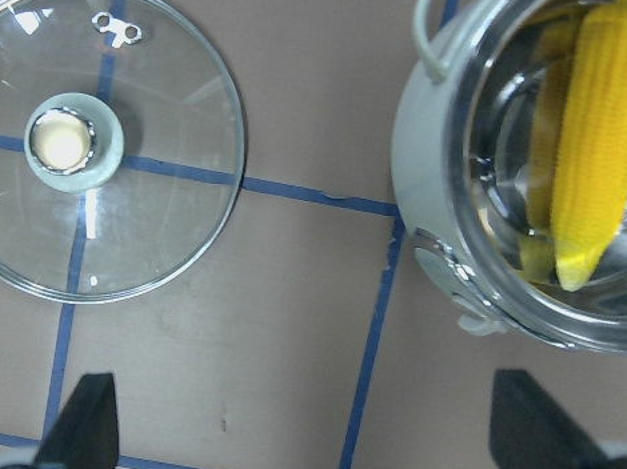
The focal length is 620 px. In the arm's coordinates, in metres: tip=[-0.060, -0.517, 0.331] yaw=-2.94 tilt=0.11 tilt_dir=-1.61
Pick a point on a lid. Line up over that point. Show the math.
Lid: at (84, 123)
Where the gripper would land: (271, 248)
Gap right in the picture ≈ -0.122 m
Gap up in the picture ≈ 0.091 m
Picture right, in the arm's axes = (cos(yaw), sin(yaw)) = (cos(-2.94), sin(-2.94)) = (-0.980, -0.200)
Picture up, in the arm's axes = (-sin(yaw), cos(yaw)) = (0.200, -0.980)
Move = gap right × picture right + gap up × picture up = -0.122 × (-0.980, -0.200) + 0.091 × (0.200, -0.980) = (0.138, -0.065) m
Target = tip + move = (-0.060, -0.517) + (0.138, -0.065) = (0.078, -0.582) m
Distance to move = √(0.138² + (-0.065)²) = 0.153 m
Lined up to begin with (within 0.02 m)? 0.153 ≥ 0.02, so no
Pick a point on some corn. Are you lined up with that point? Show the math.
Corn: at (622, 45)
Where the gripper would land: (271, 248)
Gap right in the picture ≈ 0.206 m
Gap up in the picture ≈ 0.128 m
Picture right, in the arm's axes = (cos(yaw), sin(yaw)) = (cos(-2.94), sin(-2.94)) = (-0.980, -0.200)
Picture up, in the arm's axes = (-sin(yaw), cos(yaw)) = (0.200, -0.980)
Move = gap right × picture right + gap up × picture up = 0.206 × (-0.980, -0.200) + 0.128 × (0.200, -0.980) = (-0.176, -0.167) m
Target = tip + move = (-0.060, -0.517) + (-0.176, -0.167) = (-0.236, -0.684) m
Distance to move = √((-0.176)² + (-0.167)²) = 0.243 m
Lined up (within 0.02 m)? 0.243 ≥ 0.02, so no
